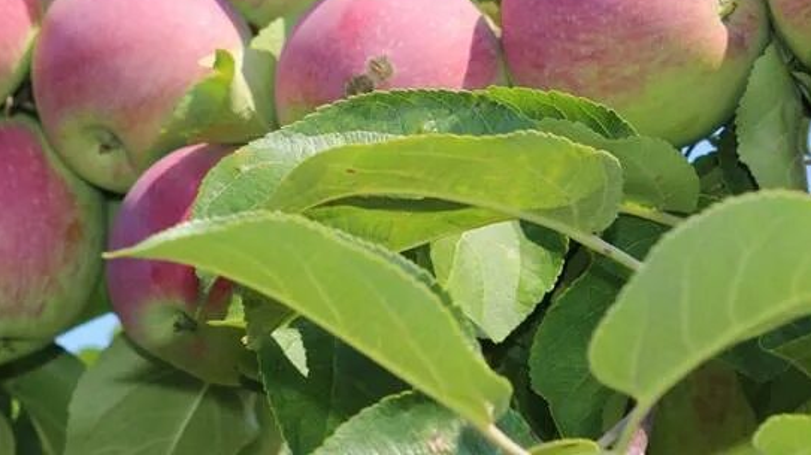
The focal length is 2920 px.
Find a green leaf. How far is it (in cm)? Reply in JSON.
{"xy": [353, 308], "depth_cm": 67.5}
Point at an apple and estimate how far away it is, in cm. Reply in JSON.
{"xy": [635, 12], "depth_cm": 83.6}
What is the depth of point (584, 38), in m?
0.836
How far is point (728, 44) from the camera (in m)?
0.841
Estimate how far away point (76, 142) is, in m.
0.964
